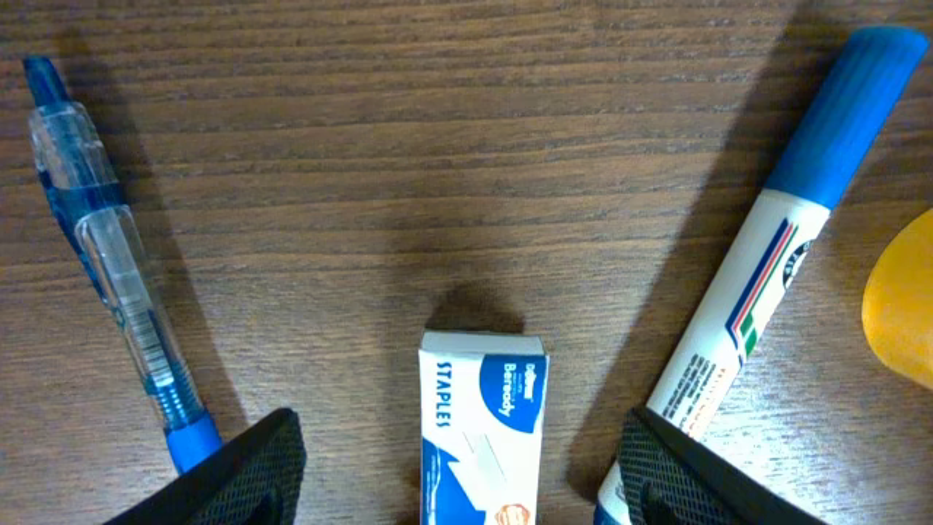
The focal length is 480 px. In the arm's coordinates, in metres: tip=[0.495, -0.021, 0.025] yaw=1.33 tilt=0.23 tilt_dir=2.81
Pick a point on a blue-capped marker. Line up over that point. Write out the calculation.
Blue-capped marker: pixel (882, 51)
Where the gripper would land: (462, 391)
Gap right in the picture: about 0.088 m
Gap up in the picture: about 0.076 m
Picture right, in the arm's axes = (cos(yaw), sin(yaw)) = (cos(1.33), sin(1.33)) = (0.238, 0.971)
Picture up, in the arm's axes = (-sin(yaw), cos(yaw)) = (-0.971, 0.238)
Move = gap right * picture right + gap up * picture up = 0.088 * (0.238, 0.971) + 0.076 * (-0.971, 0.238) = (-0.053, 0.104) m
Goal = tip + move = (0.495, -0.021) + (-0.053, 0.104) = (0.442, 0.083) m
Distance to move = sqrt((-0.053)^2 + 0.104^2) = 0.117 m
Already lined up (within 0.02 m)? 0.117 >= 0.02, so no
